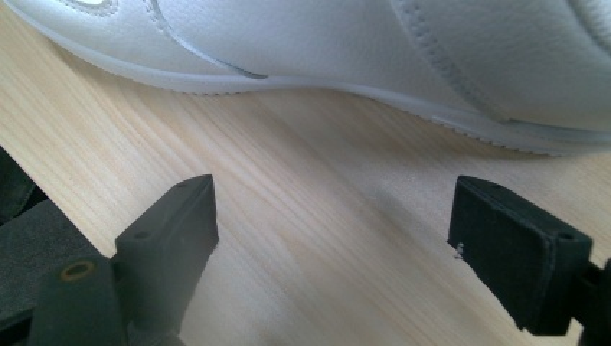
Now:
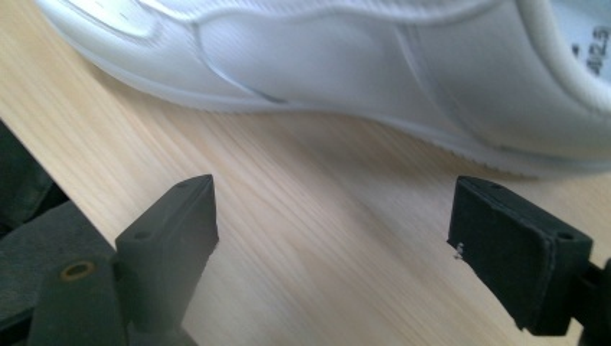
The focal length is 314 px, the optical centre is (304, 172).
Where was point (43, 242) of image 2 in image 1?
[31, 237]
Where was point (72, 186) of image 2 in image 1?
[46, 179]
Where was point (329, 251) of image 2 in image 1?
[321, 241]
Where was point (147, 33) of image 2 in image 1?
[100, 1]
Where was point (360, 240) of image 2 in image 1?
[355, 228]
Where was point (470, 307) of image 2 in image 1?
[475, 298]
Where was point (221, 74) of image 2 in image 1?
[187, 46]
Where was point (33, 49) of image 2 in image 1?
out of view
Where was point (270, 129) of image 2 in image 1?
[254, 110]
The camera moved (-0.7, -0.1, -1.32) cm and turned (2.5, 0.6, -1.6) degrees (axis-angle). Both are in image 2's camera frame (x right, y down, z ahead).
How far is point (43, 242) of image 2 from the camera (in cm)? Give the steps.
Same point in image 1: (31, 237)
Lens distortion: small
With the camera's turn undone = (31, 237) rotated by (-2.5, -0.6, 1.6) degrees = (21, 244)
Parallax in x = 21 - 43 = -22 px
Pixels from centre = 21 - 304 = -283 px
Depth = (focal length * move right - pixels from centre * move ahead) / parallax = (314 * (-0.7) - (-283) * (-1.32)) / (-22) = (-219.8 - 373.56) / (-22) = -593.36 / (-22) = 27.0 cm
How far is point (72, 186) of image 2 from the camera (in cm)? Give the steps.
Same point in image 1: (46, 179)
Lens distortion: small
With the camera's turn undone = (46, 179) rotated by (-2.5, -0.6, 1.6) degrees = (40, 186)
Parallax in x = 40 - 72 = -32 px
Pixels from centre = 40 - 304 = -264 px
Depth = (focal length * move right - pixels from centre * move ahead) / parallax = (314 * (-0.7) - (-264) * (-1.32)) / (-32) = (-219.8 - 348.48) / (-32) = -568.28 / (-32) = 17.8 cm
